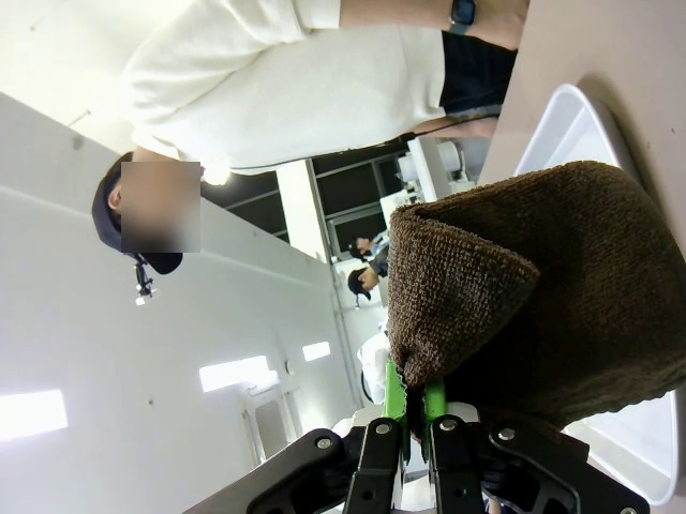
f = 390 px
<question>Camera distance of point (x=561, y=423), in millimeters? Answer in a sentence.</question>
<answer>In this image, the depth of point (x=561, y=423) is roughly 129 millimeters.</answer>
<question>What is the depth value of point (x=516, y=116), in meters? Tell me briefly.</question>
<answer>From the lens, point (x=516, y=116) is about 0.432 meters away.</answer>
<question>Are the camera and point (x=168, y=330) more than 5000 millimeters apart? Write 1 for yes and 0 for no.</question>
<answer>0</answer>
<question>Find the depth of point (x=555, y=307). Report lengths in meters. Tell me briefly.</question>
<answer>Measured from the camera, point (x=555, y=307) is 0.119 meters away.</answer>
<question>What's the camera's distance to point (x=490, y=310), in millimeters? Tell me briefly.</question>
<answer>Point (x=490, y=310) is at a depth of 105 millimeters.</answer>
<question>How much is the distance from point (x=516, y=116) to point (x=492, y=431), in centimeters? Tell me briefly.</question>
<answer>The Euclidean distance from point (x=516, y=116) to point (x=492, y=431) measures 45.3 centimeters.</answer>
